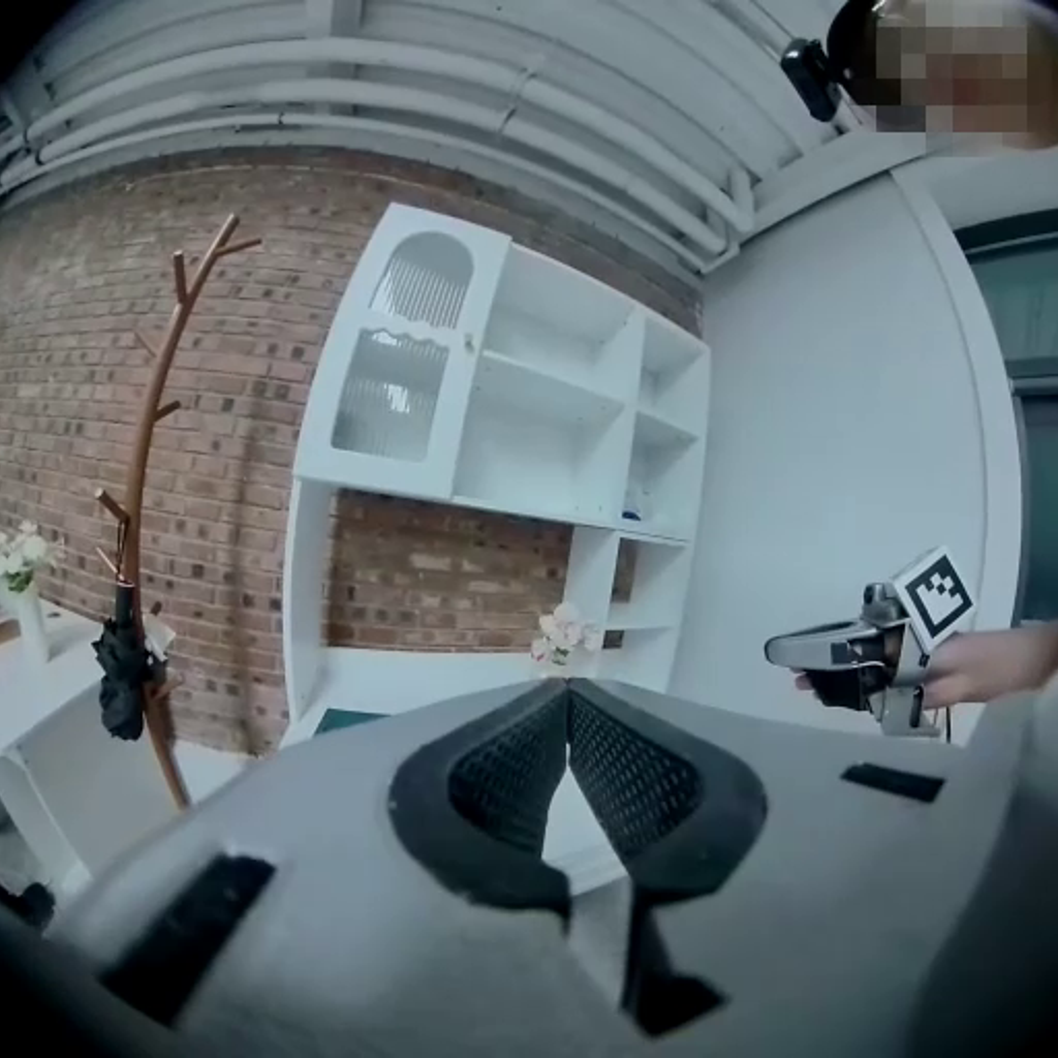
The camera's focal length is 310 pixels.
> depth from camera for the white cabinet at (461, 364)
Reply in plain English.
Depth: 56.8 cm.
